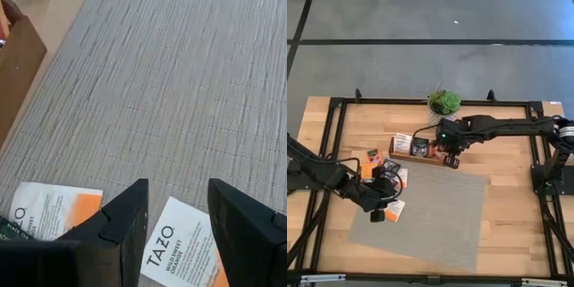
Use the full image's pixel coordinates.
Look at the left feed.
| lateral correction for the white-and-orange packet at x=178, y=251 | right: 1.4 centimetres |
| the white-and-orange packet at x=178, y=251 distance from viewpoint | 21.3 centimetres |
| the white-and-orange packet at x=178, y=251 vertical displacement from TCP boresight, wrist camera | down: 9.9 centimetres |
